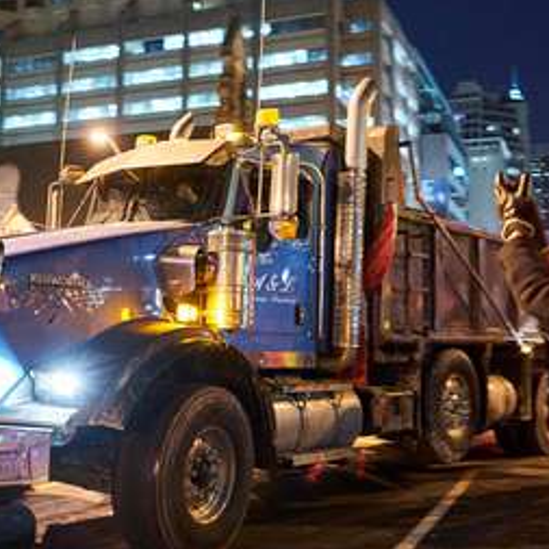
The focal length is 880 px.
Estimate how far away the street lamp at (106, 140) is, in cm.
908.6
